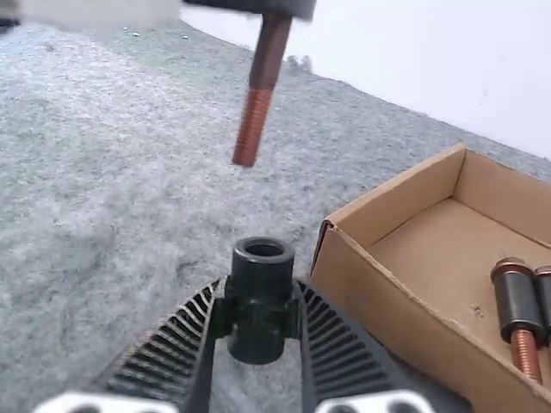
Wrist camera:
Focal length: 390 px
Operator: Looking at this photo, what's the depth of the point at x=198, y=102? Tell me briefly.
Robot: The camera is 15.0in from the point at x=198, y=102.
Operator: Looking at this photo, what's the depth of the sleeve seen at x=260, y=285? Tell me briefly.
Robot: The camera is 4.3in from the sleeve seen at x=260, y=285.
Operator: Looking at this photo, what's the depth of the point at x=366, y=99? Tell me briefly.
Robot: The camera is 18.1in from the point at x=366, y=99.
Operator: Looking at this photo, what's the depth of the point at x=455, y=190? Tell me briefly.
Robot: The camera is 11.2in from the point at x=455, y=190.
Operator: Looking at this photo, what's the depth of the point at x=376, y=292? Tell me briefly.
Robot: The camera is 6.4in from the point at x=376, y=292.
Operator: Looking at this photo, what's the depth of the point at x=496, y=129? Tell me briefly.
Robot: The camera is 15.8in from the point at x=496, y=129.
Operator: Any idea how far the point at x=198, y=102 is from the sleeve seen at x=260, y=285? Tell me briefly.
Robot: It comes to 12.2in.
